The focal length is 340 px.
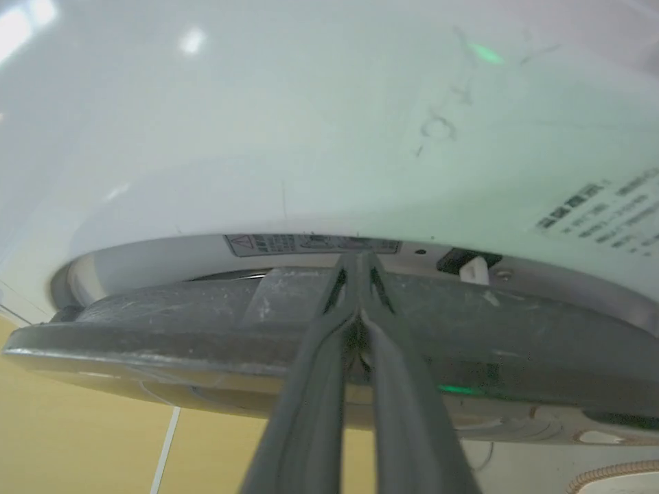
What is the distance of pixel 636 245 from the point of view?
0.097m

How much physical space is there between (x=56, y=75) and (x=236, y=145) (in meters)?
0.039

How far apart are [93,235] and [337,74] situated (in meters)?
0.110

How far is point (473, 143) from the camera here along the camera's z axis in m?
0.074

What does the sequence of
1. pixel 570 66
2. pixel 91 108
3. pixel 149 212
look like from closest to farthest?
1. pixel 570 66
2. pixel 91 108
3. pixel 149 212

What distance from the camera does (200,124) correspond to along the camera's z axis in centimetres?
7.9

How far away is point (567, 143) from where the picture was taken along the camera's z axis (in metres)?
0.071

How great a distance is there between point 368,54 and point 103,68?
0.177 feet

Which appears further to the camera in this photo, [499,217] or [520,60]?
[499,217]

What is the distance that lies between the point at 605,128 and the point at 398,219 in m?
0.054

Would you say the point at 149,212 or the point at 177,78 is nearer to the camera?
the point at 177,78

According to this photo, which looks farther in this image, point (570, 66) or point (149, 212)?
point (149, 212)

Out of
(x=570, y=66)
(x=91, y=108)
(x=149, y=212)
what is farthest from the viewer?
(x=149, y=212)

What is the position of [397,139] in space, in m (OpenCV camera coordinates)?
(0.016, -0.024, 0.076)

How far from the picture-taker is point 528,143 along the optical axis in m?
0.072

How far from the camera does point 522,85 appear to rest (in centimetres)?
6.2

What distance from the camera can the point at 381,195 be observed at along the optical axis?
92 millimetres

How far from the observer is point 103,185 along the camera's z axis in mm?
103

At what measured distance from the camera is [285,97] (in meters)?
0.070

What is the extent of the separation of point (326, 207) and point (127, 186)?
0.193ft

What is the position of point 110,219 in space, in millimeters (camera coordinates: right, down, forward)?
(-72, -9, 116)

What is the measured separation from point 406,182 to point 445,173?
1.0cm

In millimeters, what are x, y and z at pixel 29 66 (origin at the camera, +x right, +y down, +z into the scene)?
(-63, -38, 72)
